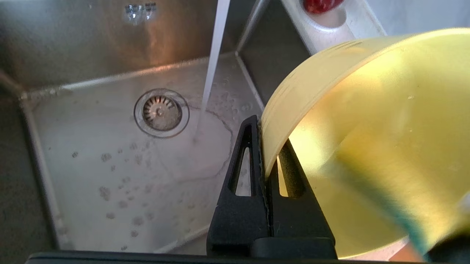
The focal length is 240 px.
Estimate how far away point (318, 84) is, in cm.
8.5
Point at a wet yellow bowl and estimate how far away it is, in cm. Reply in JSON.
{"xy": [368, 107], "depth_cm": 15.2}
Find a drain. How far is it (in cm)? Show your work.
Location: (160, 109)
Edges: (134, 112), (188, 112)
Size in the image = 188 − 134 = 54 px
Physical size ≈ 11.9 cm
Depth = focal length × physical size ÷ size in the image = 240 × 11.9 ÷ 54 = 52.9 cm
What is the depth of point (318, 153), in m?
0.16
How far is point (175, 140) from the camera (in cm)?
53.2
